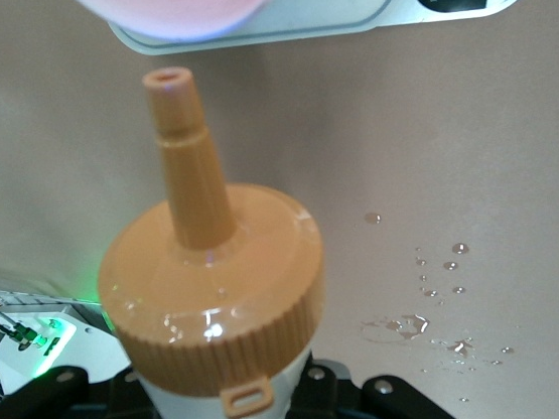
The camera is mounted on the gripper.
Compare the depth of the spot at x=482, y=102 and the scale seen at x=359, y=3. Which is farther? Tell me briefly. The spot at x=482, y=102, by depth.
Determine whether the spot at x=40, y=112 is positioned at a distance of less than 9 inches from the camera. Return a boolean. False
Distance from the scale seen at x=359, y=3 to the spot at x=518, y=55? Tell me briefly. 3.8 inches or so.
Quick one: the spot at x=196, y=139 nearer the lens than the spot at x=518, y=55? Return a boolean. True
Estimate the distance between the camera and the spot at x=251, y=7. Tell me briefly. 3.8 inches or so.
